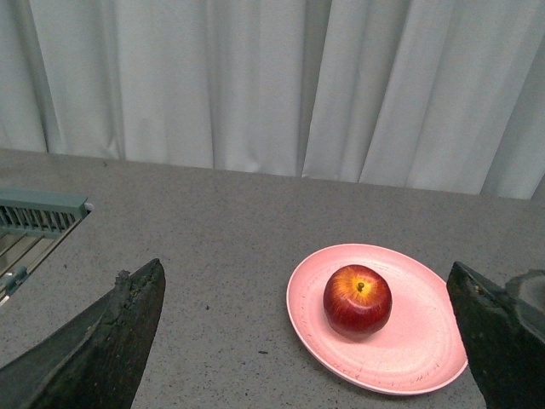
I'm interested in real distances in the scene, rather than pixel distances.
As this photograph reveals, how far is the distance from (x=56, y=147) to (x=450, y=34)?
86.7cm

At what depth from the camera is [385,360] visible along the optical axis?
0.39 meters

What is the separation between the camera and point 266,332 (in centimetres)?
41.4

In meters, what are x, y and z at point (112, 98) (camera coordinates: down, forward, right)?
(-0.239, 0.724, -0.341)

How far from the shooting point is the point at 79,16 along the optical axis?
2.067ft

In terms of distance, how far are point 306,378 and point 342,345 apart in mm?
59

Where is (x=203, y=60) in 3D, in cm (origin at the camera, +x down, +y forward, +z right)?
(-28.7, 64.9, -13.2)

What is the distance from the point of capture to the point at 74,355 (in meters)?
0.06

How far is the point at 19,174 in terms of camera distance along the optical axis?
707 millimetres

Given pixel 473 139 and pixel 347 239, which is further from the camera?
pixel 473 139

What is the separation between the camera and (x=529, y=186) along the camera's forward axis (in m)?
0.73

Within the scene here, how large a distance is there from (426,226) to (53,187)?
72.7 cm

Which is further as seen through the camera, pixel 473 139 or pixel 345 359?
pixel 473 139

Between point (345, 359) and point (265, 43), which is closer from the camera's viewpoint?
point (345, 359)

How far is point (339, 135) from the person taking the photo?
0.69m

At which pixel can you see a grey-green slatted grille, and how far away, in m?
(38, 211), 0.637 m

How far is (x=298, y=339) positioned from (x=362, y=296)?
0.10 m

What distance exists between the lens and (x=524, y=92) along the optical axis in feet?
2.09
